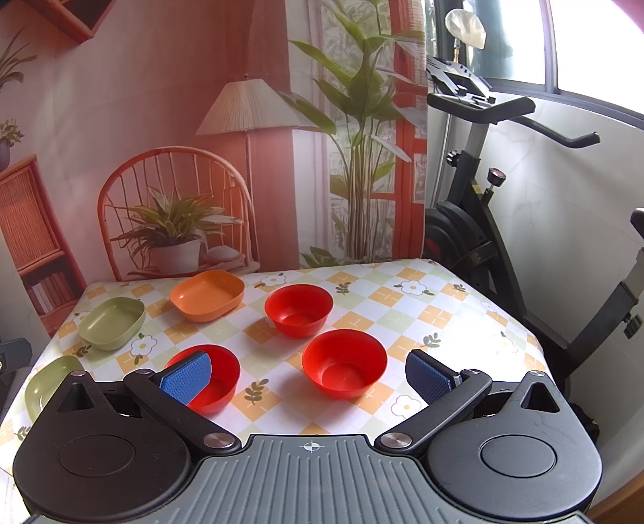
Estimate how far from the lens pixel (405, 32) is.
Answer:
The estimated depth of pixel (405, 32) from the camera is 0.570 m.
Estimate how far from the lens pixel (388, 393) is.
Answer:
The estimated depth of pixel (388, 393) from the camera is 0.409 m.
Estimate how far from the lens pixel (559, 327) is.
Answer:
The estimated depth of pixel (559, 327) from the camera is 0.769 m.
Estimate how far from the lens pixel (509, 87) is.
Answer:
The estimated depth of pixel (509, 87) from the camera is 0.806 m.
Estimate how far from the lens pixel (460, 82) is.
Answer:
The estimated depth of pixel (460, 82) from the camera is 0.676 m.
